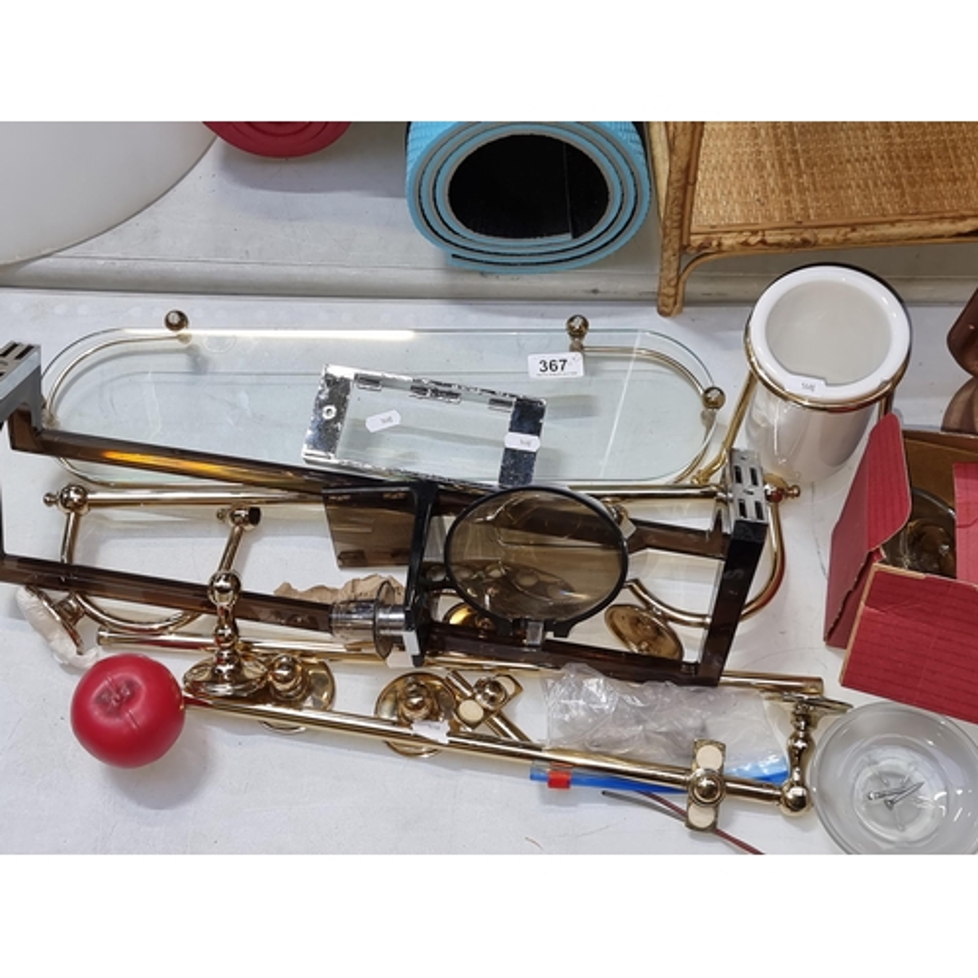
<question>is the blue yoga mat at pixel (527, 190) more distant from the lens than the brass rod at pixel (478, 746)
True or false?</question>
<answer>True</answer>
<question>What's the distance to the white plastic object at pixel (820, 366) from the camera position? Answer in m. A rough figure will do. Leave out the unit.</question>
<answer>1.4</answer>
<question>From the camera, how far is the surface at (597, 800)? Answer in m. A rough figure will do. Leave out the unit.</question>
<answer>1.3</answer>
